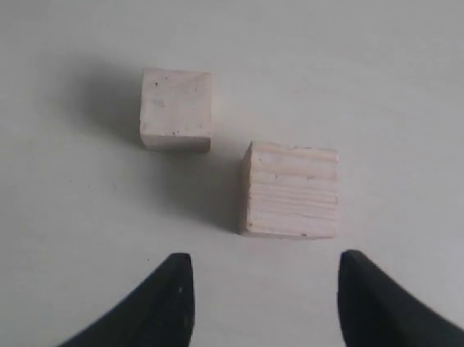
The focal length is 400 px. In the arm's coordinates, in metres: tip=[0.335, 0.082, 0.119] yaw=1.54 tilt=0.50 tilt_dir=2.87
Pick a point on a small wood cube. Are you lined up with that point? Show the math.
Small wood cube: at (290, 198)
Where the gripper would land: (230, 250)
Offset right in the image ≈ 0.028 m
Offset up in the image ≈ 0.031 m
Image right, in the arm's axes = (cos(yaw), sin(yaw)) = (cos(1.54), sin(1.54)) = (0.031, 1.000)
Image up, in the arm's axes = (-sin(yaw), cos(yaw)) = (-1.000, 0.031)
Move = offset right × image right + offset up × image up = 0.028 × (0.031, 1.000) + 0.031 × (-1.000, 0.031) = (-0.030, 0.029) m
Target = tip + move = (0.335, 0.082) + (-0.030, 0.029) = (0.305, 0.111) m
Length of the move = √((-0.030)² + 0.029²) = 0.042 m
Lined up (within 0.02 m)? 0.042 ≥ 0.02, so no
